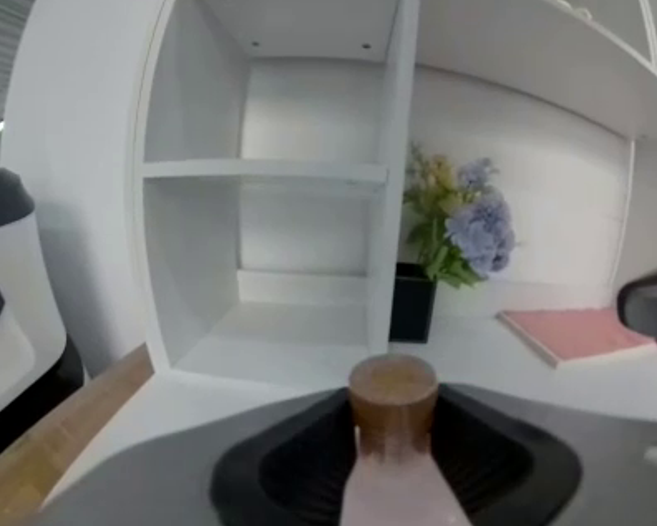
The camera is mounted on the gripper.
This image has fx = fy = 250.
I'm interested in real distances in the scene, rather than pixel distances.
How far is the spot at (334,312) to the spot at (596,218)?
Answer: 717 millimetres
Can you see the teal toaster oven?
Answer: No
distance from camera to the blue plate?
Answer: Not visible
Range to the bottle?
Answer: 81 millimetres
